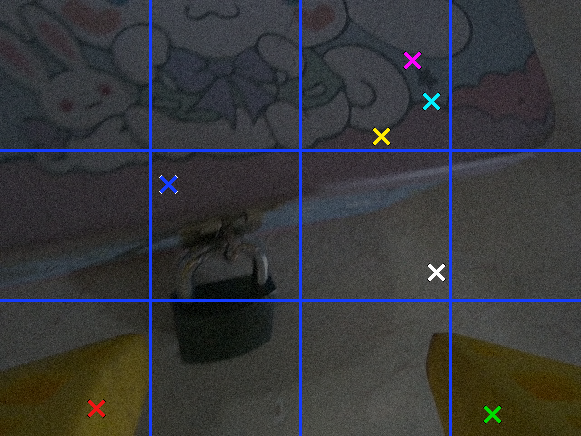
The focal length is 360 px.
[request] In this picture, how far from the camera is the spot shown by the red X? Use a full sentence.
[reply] The spot shown by the red X appears at a camera distance of 6.9 cm.
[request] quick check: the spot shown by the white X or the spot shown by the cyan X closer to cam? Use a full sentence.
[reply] Comparing the spot shown by the white X and the spot shown by the cyan X, the smaller distance from the camera belongs to the spot shown by the cyan X.
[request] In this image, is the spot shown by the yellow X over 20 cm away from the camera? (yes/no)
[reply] No.
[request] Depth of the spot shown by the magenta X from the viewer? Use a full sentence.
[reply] In this image, the depth of the spot shown by the magenta X is roughly 8.1 cm.
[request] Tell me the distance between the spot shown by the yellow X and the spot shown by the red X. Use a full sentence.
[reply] In the real scene, the spot shown by the yellow X and the spot shown by the red X are separated by 7.9 cm, point to point.
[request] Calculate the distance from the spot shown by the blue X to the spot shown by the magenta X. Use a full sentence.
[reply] The actual distance between the spot shown by the blue X and the spot shown by the magenta X is close to 6.1 cm.
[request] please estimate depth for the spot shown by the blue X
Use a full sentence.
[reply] The spot shown by the blue X is at a depth of 6.1 cm.
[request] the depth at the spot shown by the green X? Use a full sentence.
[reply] The camera depth at the spot shown by the green X is 6.7 cm.
